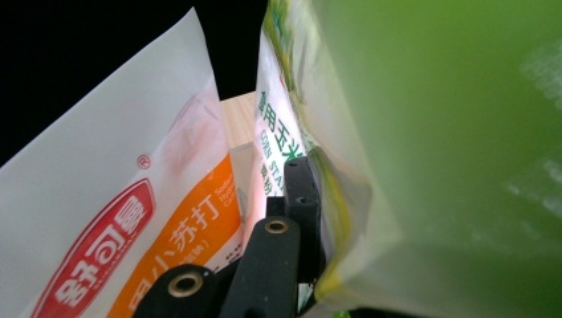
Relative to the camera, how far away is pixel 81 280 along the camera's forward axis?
0.08 meters

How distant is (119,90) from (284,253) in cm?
7.1

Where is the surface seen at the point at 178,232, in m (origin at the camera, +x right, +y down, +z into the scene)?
(-0.046, 0.033, 0.128)

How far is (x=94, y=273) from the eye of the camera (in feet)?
0.28

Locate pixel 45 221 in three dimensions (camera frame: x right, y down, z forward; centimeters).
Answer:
(-5.6, 1.5, 6.9)

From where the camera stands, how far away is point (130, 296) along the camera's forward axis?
0.345ft

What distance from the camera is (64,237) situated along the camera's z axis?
2.88 inches

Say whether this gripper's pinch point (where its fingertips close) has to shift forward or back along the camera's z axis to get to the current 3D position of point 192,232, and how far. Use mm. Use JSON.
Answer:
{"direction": "forward", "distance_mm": 23}

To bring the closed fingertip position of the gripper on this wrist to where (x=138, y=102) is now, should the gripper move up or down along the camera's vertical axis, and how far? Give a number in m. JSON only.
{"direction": "up", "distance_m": 0.025}

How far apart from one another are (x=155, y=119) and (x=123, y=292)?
6.2 cm

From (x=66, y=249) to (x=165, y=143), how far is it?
0.150ft

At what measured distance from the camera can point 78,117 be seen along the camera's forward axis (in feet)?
0.25

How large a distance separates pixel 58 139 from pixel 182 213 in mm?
64

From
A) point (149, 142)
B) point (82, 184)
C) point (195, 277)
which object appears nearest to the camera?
point (195, 277)

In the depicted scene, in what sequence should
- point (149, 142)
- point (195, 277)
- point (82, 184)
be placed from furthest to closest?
point (149, 142), point (82, 184), point (195, 277)

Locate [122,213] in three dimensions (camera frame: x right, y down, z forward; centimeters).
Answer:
(-5.0, 1.7, 9.0)

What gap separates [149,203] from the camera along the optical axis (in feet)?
0.33

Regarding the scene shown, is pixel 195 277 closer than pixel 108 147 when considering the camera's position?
Yes

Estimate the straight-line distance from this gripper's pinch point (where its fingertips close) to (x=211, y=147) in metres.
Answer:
0.05

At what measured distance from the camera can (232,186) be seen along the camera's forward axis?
0.14m

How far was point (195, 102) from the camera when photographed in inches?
4.82

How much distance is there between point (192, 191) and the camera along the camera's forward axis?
0.433 feet

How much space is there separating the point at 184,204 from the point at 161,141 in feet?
0.12

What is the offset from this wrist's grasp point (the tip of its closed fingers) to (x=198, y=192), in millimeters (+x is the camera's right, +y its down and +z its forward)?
(-47, 9, 23)

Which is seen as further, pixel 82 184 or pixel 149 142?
pixel 149 142

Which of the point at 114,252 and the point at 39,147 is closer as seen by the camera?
the point at 39,147
